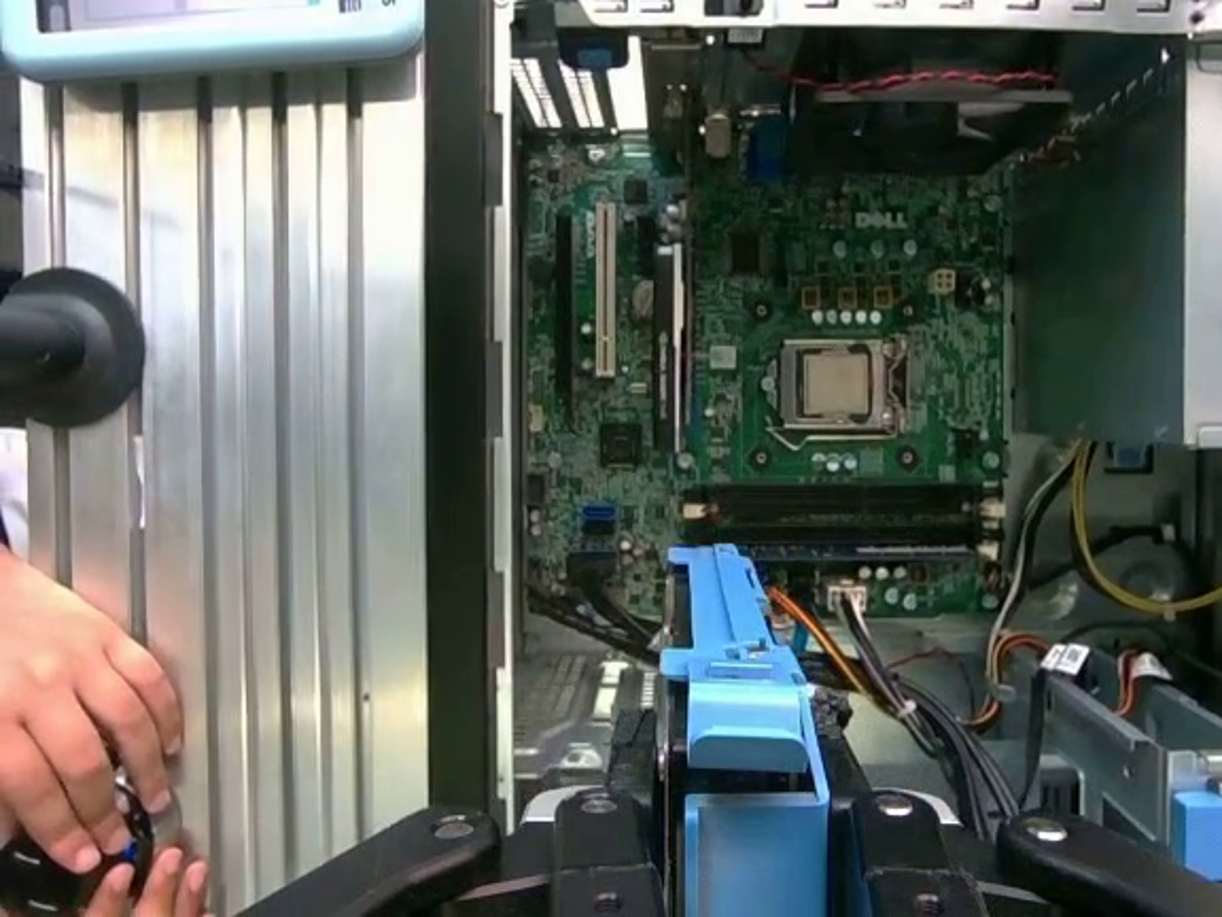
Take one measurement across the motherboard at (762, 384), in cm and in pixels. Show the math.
True size: about 19.6 cm
Edge pixels: (761, 566), (765, 176)
Size in pixels = sqrt((765 - 761)^2 + (566 - 176)^2) = 390 px
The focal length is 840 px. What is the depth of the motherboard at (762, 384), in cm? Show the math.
Distance from the camera = focal length * true size / size in pixels = 840 * 19.6 / 390 = 42.2 cm
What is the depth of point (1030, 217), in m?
0.417
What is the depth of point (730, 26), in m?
0.272
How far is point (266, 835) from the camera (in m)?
0.448
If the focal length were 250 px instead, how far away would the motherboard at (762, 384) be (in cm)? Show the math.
Distance from the camera = focal length * true size / size in pixels = 250 * 19.6 / 390 = 12.6 cm
